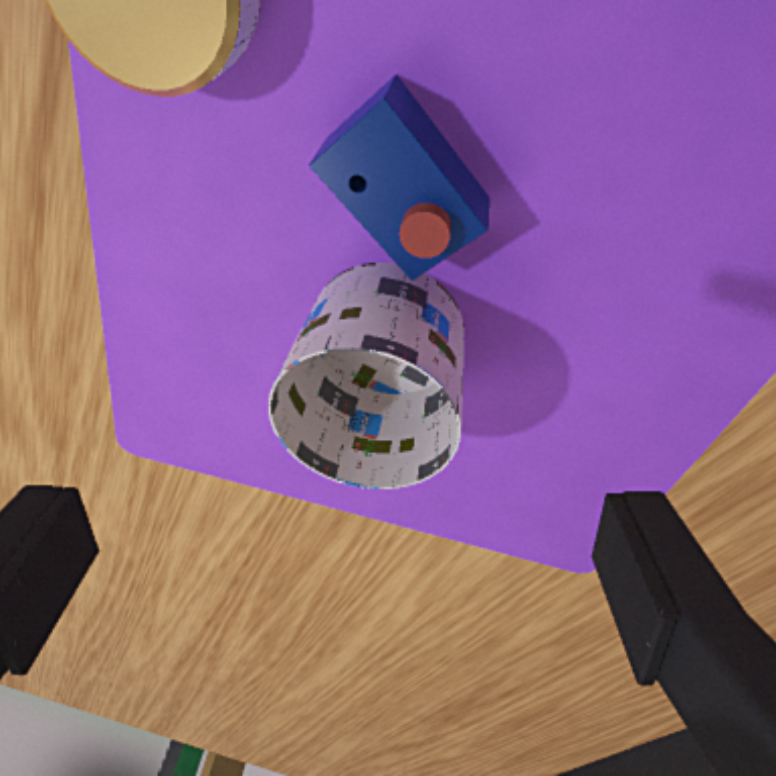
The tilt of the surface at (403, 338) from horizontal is 88°.
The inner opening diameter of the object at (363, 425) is 4 in.
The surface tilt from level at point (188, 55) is 0°.
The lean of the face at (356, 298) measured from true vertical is 2°.
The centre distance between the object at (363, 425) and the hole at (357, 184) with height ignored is 4 in.
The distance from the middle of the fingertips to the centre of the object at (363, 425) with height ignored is 5 in.
